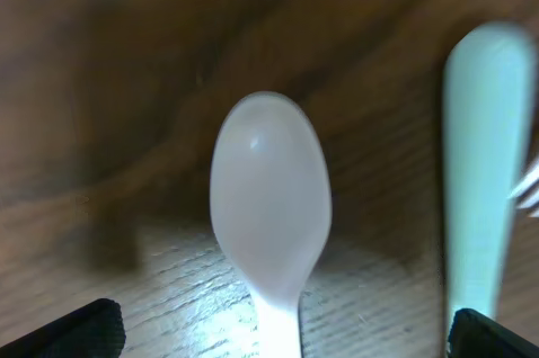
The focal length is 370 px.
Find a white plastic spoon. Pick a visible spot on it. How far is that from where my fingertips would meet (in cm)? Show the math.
Where the fingertips would meet: at (282, 334), depth ≈ 9.5 cm
White plastic spoon: at (270, 196), depth ≈ 10.2 cm
Ahead = object depth − fingertip depth = 10.2 − 9.5 = 0.7 cm
Right of the fingertips ≈ -0.3 cm
Down from the fingertips ≈ -3.6 cm
Total distance = √(ahead² + right² + down²) = √(0.7² + (-0.3)² + (-3.6)²) = 3.7 cm
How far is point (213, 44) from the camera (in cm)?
10.1
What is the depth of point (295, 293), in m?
0.113
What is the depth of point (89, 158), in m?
0.107
